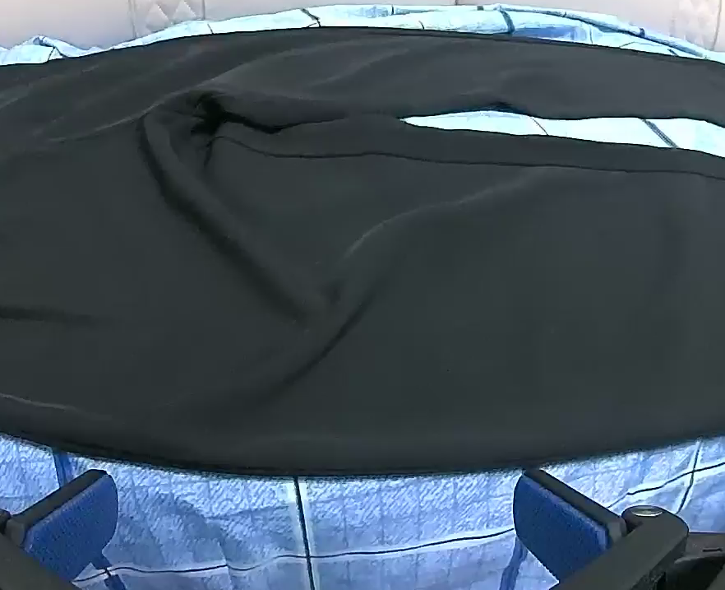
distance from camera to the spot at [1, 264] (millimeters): 306
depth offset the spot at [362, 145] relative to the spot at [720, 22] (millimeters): -326
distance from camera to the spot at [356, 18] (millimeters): 631
